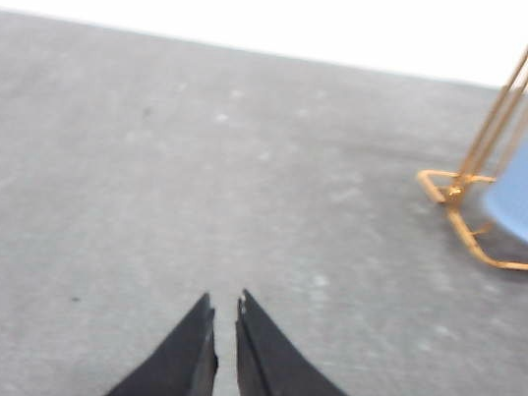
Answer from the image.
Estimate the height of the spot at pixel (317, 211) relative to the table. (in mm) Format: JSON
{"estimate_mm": 0}
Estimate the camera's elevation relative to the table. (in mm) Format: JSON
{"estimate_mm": 204}
